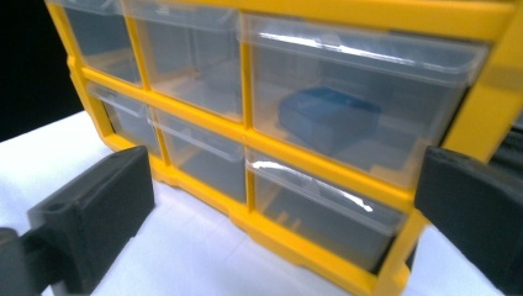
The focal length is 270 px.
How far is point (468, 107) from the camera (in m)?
0.11
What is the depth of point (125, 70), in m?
0.26
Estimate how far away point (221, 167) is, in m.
0.25
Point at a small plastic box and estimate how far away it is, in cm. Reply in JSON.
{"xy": [357, 217], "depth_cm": 17.2}
